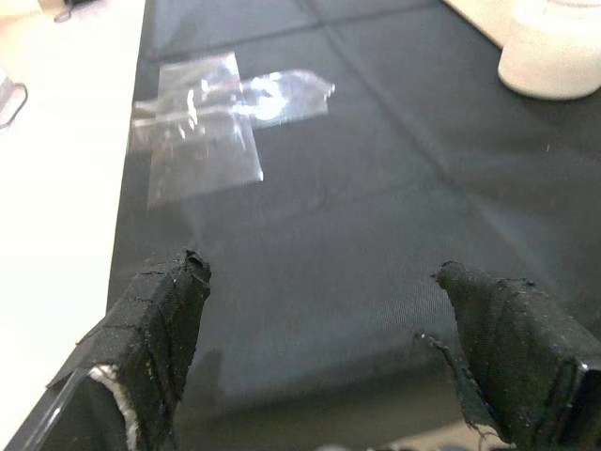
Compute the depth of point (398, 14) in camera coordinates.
409 mm
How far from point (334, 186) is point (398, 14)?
271 mm
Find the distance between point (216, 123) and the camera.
304 mm
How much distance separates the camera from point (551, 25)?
249 mm
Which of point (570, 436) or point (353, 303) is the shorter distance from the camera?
Point (570, 436)
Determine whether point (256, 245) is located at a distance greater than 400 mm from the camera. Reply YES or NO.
NO
